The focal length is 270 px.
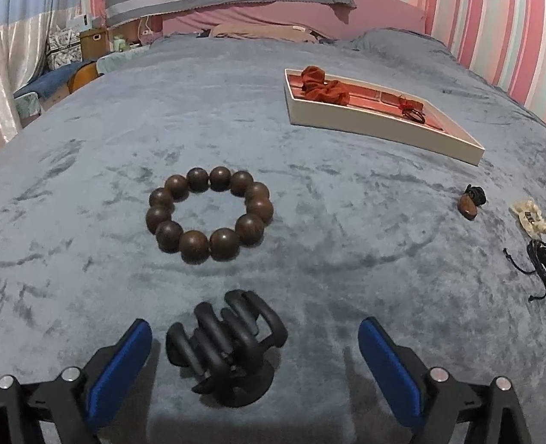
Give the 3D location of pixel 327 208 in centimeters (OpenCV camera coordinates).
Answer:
(4.3, -1.1, 21.0)

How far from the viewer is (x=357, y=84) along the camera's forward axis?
1.616ft

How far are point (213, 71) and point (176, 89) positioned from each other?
0.559 ft

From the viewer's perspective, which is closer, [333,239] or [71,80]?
[333,239]

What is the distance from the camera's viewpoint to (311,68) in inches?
15.06

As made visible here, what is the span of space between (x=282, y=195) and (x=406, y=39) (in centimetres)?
183.4

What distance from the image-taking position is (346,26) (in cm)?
148.9

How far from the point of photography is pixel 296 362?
0.123 meters

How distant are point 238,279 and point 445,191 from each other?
25.2cm

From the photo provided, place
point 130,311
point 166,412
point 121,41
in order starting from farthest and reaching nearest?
point 121,41 → point 130,311 → point 166,412

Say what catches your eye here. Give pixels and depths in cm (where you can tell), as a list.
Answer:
- bead bracelet [208,214]
- bed [339,227]: 19.6 cm
- tray [378,126]: 32.2 cm
- black hair clip [226,353]: 8.6 cm

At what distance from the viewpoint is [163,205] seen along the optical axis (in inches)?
7.25

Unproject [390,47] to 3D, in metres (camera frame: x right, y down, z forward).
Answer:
(0.702, -1.032, 1.197)

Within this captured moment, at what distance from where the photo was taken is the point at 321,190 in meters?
0.227

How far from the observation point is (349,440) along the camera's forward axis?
0.091m

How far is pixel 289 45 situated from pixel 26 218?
4.352 feet

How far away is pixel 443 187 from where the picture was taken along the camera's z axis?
261mm
